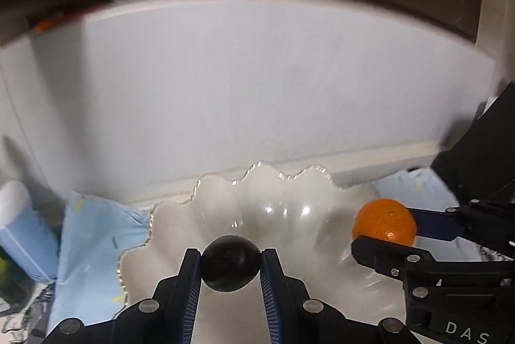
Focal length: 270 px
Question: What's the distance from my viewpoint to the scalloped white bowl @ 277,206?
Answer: Approx. 28.8 cm

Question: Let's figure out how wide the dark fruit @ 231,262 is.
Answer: Approx. 2.8 cm

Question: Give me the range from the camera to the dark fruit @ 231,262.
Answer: Approx. 11.2 cm

